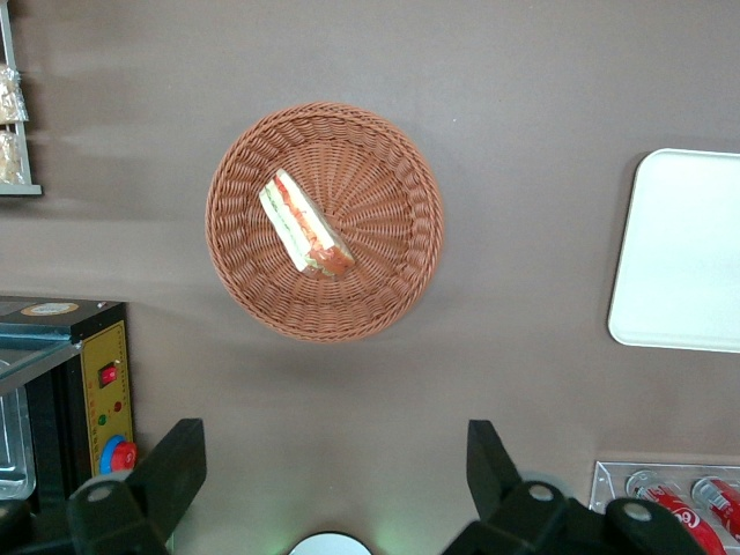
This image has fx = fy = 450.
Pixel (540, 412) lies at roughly 656 mm from the camera.
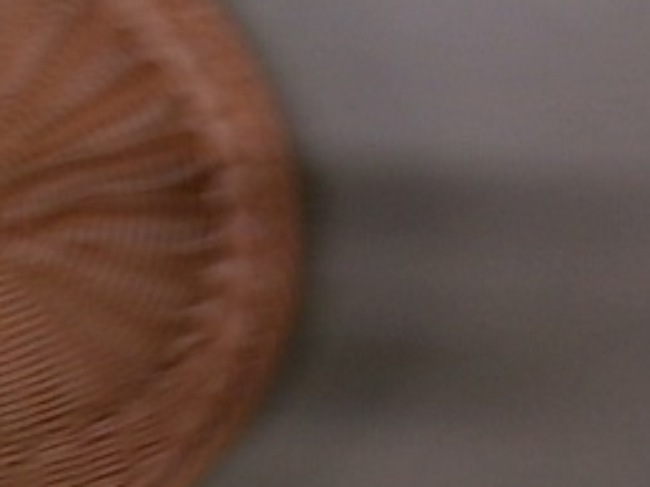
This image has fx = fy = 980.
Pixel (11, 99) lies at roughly 424 mm from the camera.
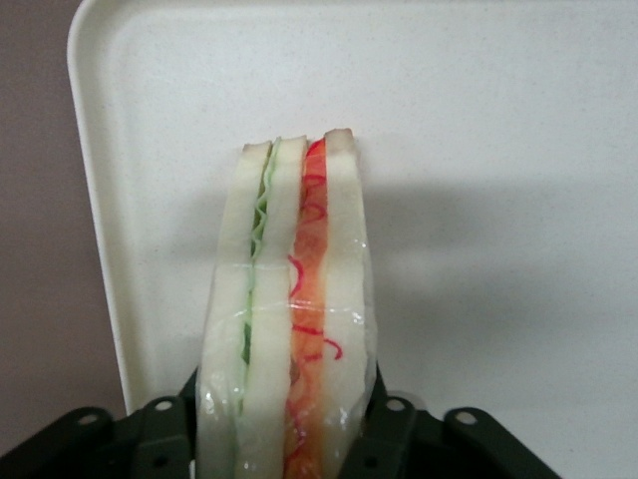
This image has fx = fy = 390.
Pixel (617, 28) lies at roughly 161 mm from the camera.
